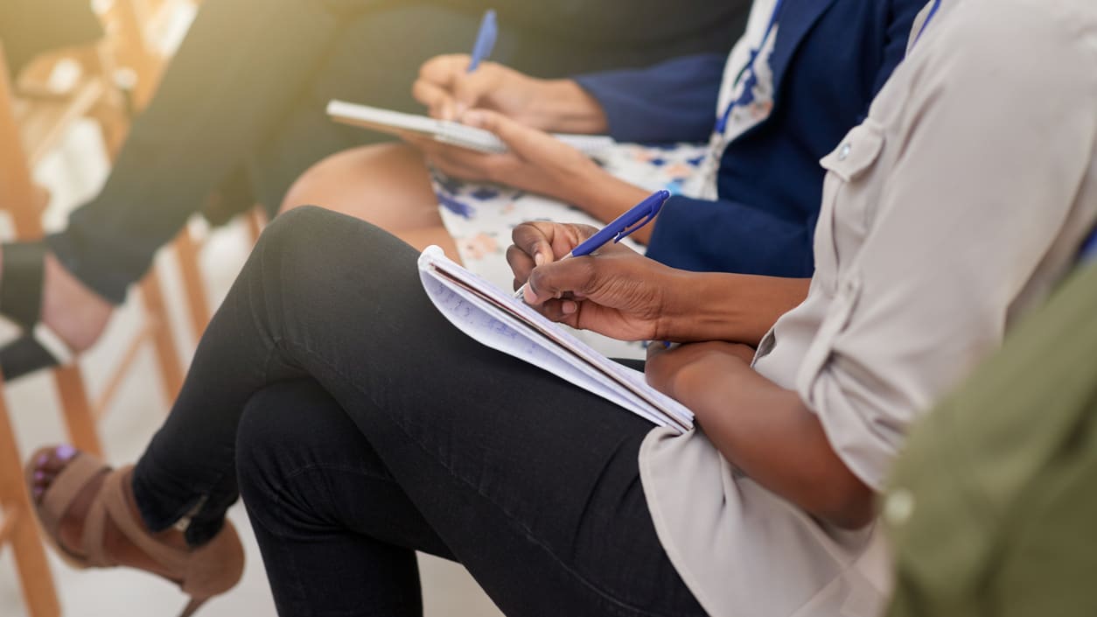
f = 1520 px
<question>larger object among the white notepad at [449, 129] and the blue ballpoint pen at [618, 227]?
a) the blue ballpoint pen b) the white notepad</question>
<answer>b) the white notepad</answer>
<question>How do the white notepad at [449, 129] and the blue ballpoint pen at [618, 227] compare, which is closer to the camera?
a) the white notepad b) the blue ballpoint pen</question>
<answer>b) the blue ballpoint pen</answer>
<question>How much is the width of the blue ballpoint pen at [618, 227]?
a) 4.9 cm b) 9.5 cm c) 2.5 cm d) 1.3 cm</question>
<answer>d) 1.3 cm</answer>
